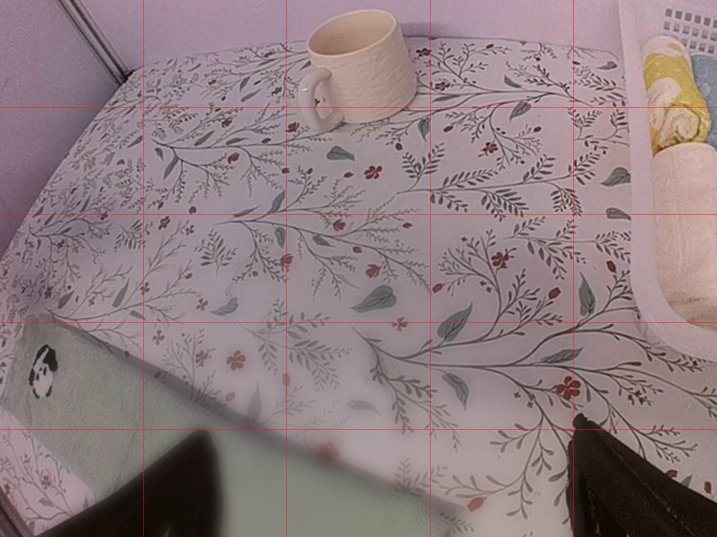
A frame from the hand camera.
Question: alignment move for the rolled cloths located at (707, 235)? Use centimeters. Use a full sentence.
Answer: Aiming the tool tip at the rolled cloths located at (707, 235) without moving forward requires 19.6 cm right and 0.6 cm up.

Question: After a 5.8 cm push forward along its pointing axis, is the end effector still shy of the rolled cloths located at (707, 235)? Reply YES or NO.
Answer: YES

